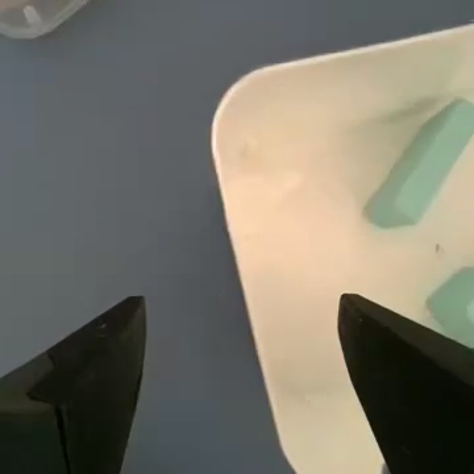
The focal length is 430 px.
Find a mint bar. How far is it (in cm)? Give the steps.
Pixel: (424, 161)
Opposite edges: (383, 226), (468, 103)
Apparent size = sqrt((468 - 383)**2 + (226 - 103)**2) = 150 px
Actual size ~ 6.5 cm
Distance from the camera = focal length * actual size / apparent size = 430 * 6.5 / 150 = 18.6 cm
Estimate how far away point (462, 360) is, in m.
0.068
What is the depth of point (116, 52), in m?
0.218
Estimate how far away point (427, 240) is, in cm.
21.5
